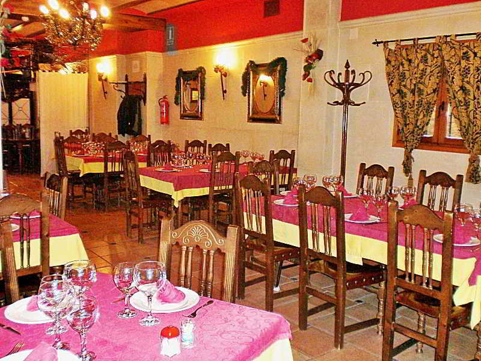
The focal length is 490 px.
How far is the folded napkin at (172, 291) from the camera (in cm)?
187.3
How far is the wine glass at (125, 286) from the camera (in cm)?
170.6
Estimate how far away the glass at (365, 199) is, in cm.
351.6
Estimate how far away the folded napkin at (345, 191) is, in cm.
429.8
